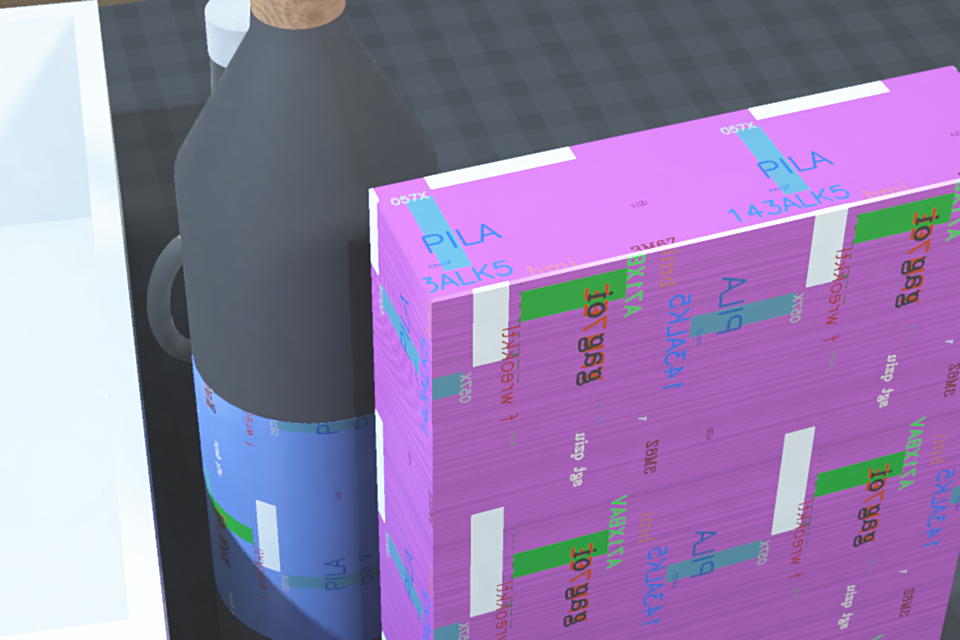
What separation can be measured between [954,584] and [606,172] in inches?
12.83

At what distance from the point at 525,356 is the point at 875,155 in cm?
12.7

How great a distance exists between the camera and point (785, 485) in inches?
28.14

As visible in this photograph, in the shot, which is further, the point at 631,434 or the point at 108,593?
the point at 108,593

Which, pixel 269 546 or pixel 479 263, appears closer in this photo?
pixel 479 263

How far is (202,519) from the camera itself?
3.013 feet

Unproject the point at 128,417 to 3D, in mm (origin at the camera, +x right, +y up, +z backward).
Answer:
(-129, -36, -791)

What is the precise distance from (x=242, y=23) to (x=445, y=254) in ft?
0.669

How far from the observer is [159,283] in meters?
0.921

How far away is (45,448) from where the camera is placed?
3.105 feet

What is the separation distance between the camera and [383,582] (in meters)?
0.755

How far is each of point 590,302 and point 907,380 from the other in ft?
0.434

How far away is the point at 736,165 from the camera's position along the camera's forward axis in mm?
658

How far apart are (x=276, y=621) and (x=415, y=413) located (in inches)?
7.22

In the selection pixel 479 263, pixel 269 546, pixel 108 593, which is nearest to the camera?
pixel 479 263

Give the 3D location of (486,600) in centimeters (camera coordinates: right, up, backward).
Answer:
(0.2, -9.1, -69.7)

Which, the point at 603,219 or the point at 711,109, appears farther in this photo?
the point at 711,109

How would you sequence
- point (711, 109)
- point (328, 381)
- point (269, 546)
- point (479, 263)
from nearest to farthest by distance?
1. point (479, 263)
2. point (328, 381)
3. point (269, 546)
4. point (711, 109)

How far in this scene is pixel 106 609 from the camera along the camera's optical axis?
87.5 centimetres

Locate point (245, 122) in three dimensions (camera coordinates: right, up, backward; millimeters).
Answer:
(-74, 63, -684)

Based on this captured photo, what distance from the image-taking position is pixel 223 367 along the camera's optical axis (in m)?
0.736

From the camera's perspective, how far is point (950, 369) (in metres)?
0.708

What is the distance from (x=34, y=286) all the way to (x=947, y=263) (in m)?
0.506
